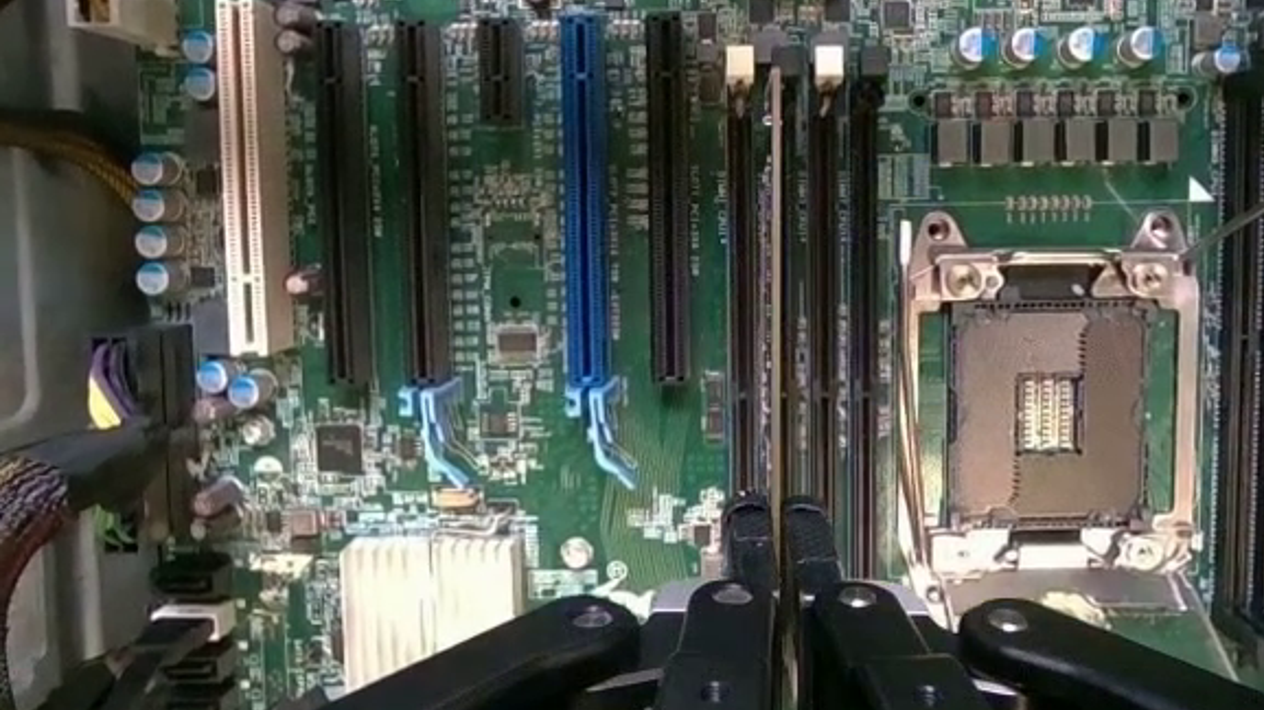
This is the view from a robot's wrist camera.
A grasp on the empty processor socket at (1054, 410) requires a jaw opening of about 4.9 cm.
In camera coordinates, the empty processor socket at (1054, 410) has a depth of 21.8 cm.
